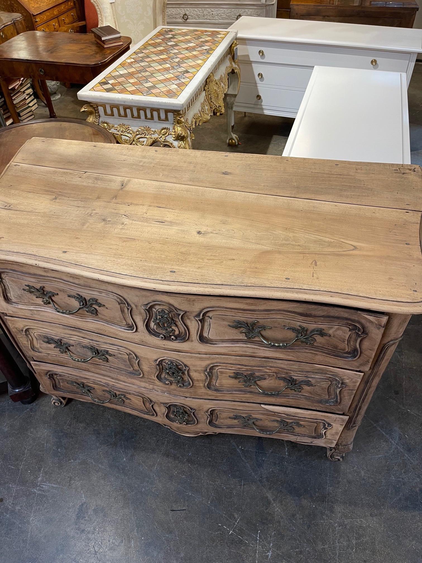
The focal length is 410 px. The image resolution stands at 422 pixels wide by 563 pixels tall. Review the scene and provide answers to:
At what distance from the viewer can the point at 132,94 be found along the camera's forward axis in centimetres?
189

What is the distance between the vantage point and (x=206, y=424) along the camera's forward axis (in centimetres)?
139

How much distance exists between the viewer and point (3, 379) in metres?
1.68

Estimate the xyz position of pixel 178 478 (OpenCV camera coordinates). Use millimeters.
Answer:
(-117, 706, 1461)

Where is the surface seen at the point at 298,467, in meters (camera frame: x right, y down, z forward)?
(0.32, 0.67, 1.47)

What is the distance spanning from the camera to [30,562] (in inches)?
50.6

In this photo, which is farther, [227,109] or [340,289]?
[227,109]

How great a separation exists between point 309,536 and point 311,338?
0.79 metres

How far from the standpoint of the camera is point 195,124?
215cm

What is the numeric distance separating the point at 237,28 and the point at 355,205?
7.70ft

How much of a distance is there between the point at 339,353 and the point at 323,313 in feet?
0.52

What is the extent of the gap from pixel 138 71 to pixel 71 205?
1396mm

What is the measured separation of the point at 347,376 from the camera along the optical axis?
1.03 metres

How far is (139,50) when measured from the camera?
7.84 ft

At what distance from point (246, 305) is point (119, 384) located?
634 mm

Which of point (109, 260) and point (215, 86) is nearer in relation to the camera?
point (109, 260)

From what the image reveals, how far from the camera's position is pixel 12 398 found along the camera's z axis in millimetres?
1650

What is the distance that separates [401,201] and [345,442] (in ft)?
2.60

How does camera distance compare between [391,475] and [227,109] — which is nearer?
[391,475]

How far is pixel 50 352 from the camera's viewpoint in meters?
1.32

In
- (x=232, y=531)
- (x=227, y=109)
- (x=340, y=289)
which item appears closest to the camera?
(x=340, y=289)

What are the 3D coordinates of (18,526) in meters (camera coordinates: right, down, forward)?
(-0.64, 0.82, 1.36)

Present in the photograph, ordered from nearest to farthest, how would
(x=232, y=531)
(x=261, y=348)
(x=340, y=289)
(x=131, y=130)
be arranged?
(x=340, y=289)
(x=261, y=348)
(x=232, y=531)
(x=131, y=130)
